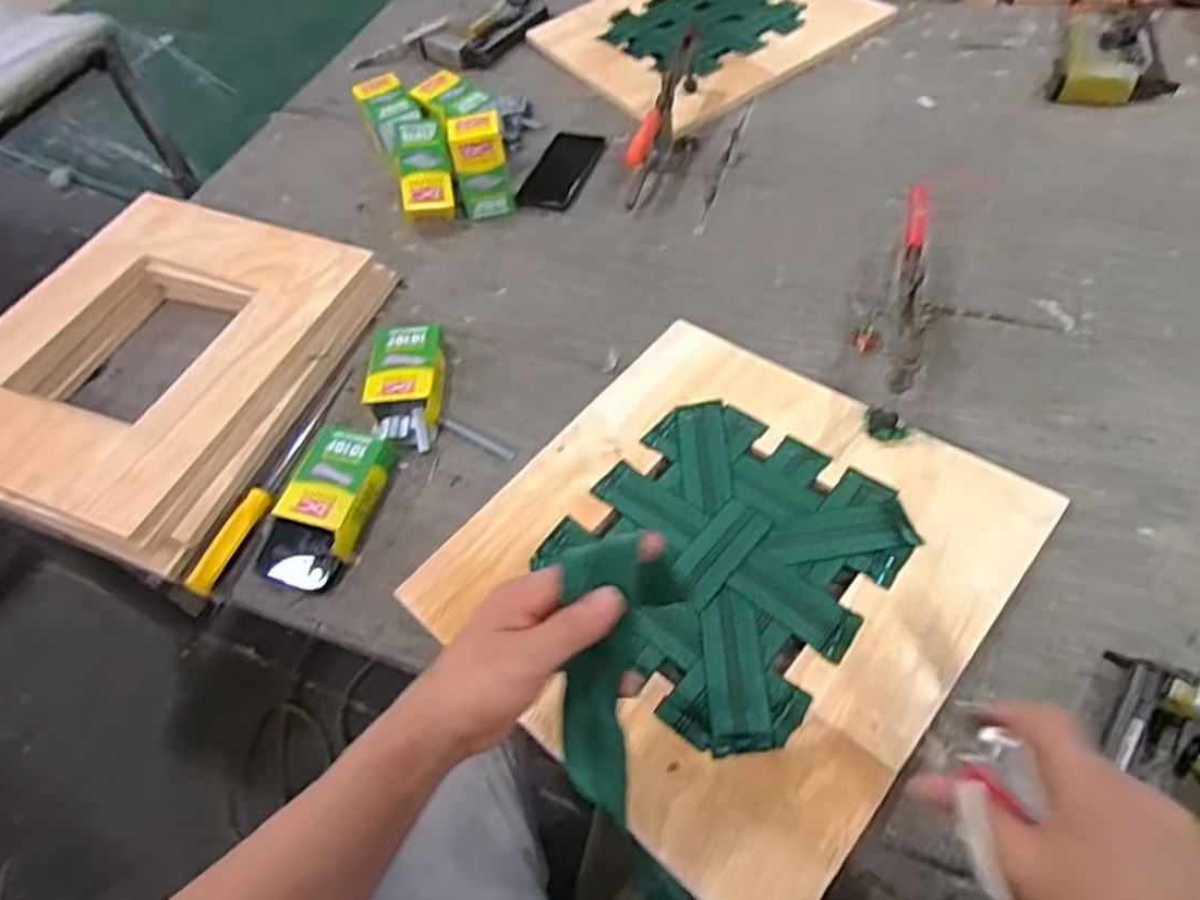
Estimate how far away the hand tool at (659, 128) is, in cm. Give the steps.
Edge pixels: (694, 49), (624, 205)
Physical size across the view ≈ 22.6 cm
Apparent size = √((694 - 624)² + (205 - 49)²) = 171 px
Focal length ≈ 750 px
Distance = focal length × physical size / apparent size = 750 × 22.6 / 171 = 99.1 cm
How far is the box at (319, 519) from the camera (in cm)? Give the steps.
Edge pixels: (363, 433), (287, 588)
Physical size across the view ≈ 17.0 cm
Apparent size = √((363 - 287)² + (588 - 433)²) = 173 px
Distance = focal length × physical size / apparent size = 750 × 17.0 / 173 = 73.7 cm
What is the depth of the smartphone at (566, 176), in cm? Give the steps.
Edge pixels: (518, 205), (606, 139)
Physical size across the view ≈ 15.3 cm
Apparent size = √((606 - 518)² + (205 - 139)²) = 110 px
Distance = focal length × physical size / apparent size = 750 × 15.3 / 110 = 104.3 cm
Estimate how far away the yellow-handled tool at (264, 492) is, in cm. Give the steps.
Edge pixels: (346, 370), (196, 595)
Physical size across the view ≈ 28.0 cm
Apparent size = √((346 - 196)² + (595 - 370)²) = 270 px
Distance = focal length × physical size / apparent size = 750 × 28.0 / 270 = 77.8 cm
